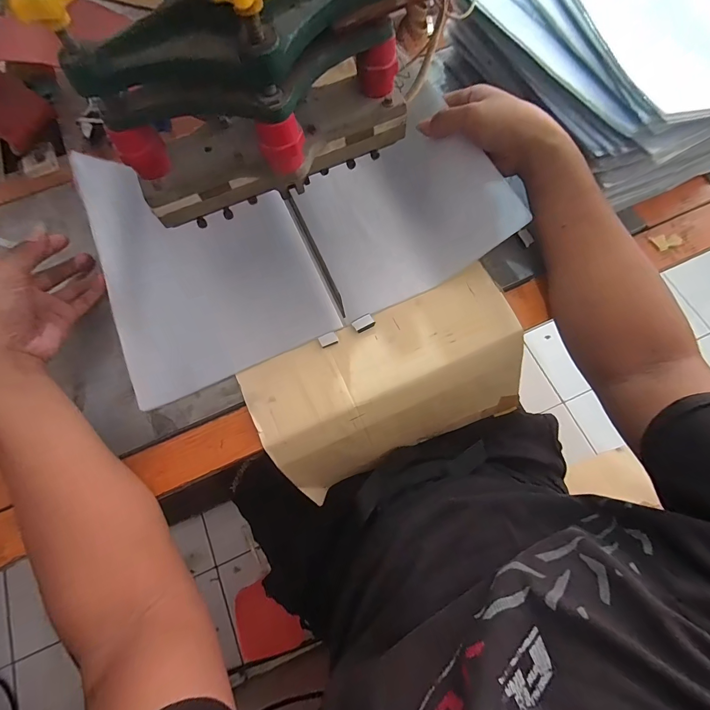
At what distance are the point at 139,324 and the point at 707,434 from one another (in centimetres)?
51.8

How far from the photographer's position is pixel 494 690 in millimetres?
191

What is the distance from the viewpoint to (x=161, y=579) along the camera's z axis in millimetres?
301

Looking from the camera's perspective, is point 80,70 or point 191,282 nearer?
point 80,70

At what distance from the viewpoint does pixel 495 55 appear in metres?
0.440

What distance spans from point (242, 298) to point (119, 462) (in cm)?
21.5

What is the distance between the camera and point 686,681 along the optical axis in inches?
6.29

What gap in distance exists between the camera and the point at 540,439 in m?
0.476

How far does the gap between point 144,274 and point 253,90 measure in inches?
9.63

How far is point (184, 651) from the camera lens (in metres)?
0.265

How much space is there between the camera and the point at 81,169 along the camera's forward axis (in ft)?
1.367

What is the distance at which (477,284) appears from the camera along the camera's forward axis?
401 mm

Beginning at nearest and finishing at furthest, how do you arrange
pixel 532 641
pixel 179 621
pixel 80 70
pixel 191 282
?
pixel 532 641 < pixel 80 70 < pixel 179 621 < pixel 191 282

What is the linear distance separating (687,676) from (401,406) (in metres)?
0.265

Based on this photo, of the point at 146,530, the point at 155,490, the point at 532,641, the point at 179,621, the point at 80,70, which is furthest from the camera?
the point at 155,490

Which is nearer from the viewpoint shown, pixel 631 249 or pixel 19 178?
pixel 631 249

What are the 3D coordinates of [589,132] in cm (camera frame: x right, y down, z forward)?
(24.2, -23.0, 36.2)

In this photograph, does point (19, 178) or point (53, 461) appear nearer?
point (53, 461)

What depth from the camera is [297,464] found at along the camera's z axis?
1.285ft

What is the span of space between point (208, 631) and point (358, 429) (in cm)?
21.5

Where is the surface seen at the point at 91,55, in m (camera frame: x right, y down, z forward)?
(-0.180, -0.204, 0.239)

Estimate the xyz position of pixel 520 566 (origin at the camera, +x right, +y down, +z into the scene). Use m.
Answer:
(0.121, 0.154, 0.255)

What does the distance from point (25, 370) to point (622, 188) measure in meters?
0.637
